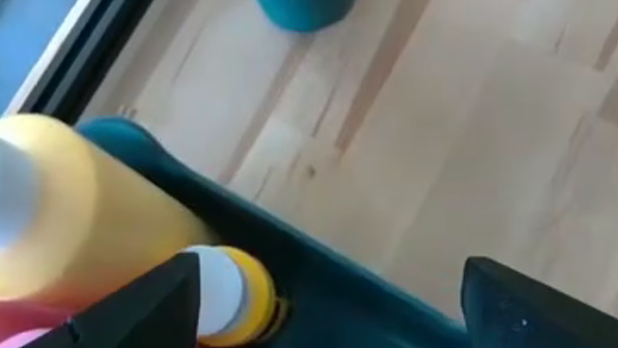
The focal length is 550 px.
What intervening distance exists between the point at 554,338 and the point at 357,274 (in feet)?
0.43

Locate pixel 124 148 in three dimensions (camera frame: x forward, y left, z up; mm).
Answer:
(214, 73, 10)

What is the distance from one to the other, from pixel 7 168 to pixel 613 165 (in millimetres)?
247

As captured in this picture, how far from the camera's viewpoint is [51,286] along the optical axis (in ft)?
0.44

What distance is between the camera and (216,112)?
289 millimetres

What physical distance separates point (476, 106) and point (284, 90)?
0.10 m

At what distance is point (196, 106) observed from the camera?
0.955 feet

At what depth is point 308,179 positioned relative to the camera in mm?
272

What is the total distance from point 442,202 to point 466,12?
0.329 feet

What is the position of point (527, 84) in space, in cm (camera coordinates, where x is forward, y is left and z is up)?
(27.2, -10.5, 4.3)

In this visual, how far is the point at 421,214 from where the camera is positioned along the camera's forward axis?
0.26 meters

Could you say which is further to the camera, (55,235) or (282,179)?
(282,179)

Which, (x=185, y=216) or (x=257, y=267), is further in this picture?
(x=185, y=216)

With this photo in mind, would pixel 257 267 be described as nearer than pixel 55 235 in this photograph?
No

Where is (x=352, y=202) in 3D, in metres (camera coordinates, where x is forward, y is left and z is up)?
(0.266, -0.020, -0.014)

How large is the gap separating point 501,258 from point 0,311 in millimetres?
201

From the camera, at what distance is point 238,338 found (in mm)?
181

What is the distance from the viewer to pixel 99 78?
0.30 m

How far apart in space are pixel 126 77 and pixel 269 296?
175 mm

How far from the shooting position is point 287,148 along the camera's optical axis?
0.28m

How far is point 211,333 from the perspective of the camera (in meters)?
0.16

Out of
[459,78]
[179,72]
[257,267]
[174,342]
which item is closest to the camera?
[174,342]

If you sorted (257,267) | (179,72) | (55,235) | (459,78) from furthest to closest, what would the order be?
(179,72), (459,78), (257,267), (55,235)
